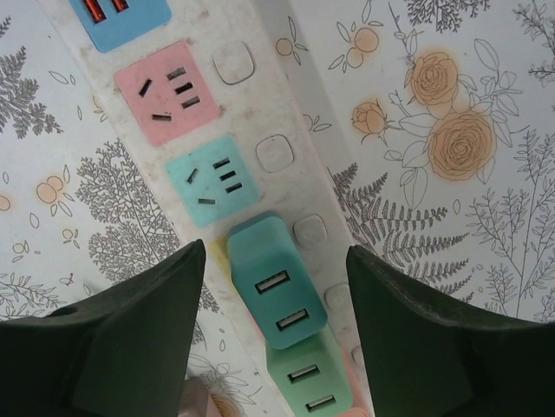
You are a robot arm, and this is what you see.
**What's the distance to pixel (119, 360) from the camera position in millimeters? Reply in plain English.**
Estimated at 71 millimeters.

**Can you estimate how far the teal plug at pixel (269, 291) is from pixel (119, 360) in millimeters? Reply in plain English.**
approx 60 millimeters

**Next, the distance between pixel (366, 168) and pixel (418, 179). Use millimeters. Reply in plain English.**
Best guess: 32 millimeters.

